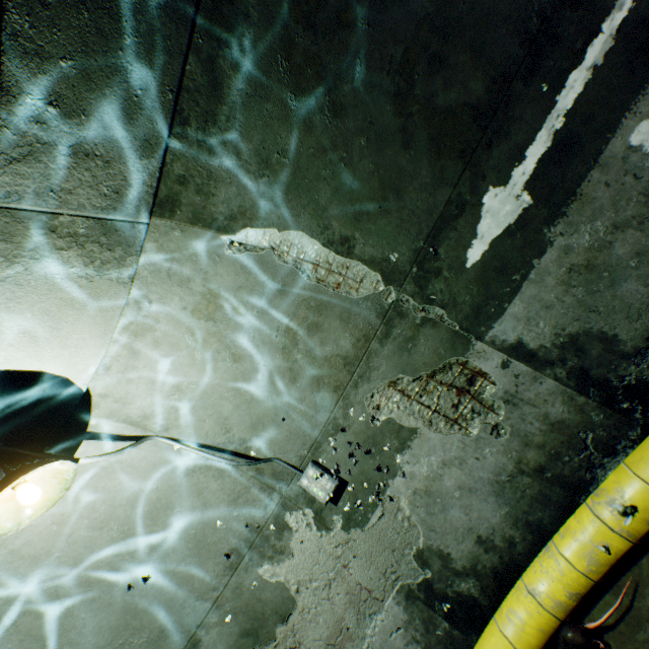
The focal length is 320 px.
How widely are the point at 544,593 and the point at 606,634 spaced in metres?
0.47

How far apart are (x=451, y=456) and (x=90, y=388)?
11.5 feet

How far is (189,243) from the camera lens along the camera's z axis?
2.64m

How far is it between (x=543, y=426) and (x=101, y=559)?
14.6ft

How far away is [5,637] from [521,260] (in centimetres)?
544

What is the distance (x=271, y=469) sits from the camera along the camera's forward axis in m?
3.83

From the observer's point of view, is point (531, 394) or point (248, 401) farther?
point (248, 401)

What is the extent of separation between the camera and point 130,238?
2.17 meters

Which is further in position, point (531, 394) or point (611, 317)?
point (531, 394)

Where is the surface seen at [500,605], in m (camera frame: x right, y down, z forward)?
(1.71, 2.74, 3.15)

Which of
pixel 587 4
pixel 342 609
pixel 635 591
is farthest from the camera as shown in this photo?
pixel 342 609

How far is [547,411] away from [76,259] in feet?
13.2

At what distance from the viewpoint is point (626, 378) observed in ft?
9.39

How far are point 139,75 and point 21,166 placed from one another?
2.50ft

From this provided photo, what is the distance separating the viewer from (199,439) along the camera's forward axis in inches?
139

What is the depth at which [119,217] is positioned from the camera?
2.03m

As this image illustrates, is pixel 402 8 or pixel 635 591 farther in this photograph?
pixel 635 591

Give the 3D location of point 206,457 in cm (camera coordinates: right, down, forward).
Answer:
(-131, 148, 360)

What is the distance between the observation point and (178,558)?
11.5 ft

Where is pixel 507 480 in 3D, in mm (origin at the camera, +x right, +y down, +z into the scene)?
(1881, 1599, 3334)

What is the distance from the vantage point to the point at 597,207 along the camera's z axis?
271cm

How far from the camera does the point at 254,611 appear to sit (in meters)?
3.53

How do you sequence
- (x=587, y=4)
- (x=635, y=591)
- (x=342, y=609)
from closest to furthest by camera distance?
1. (x=587, y=4)
2. (x=635, y=591)
3. (x=342, y=609)
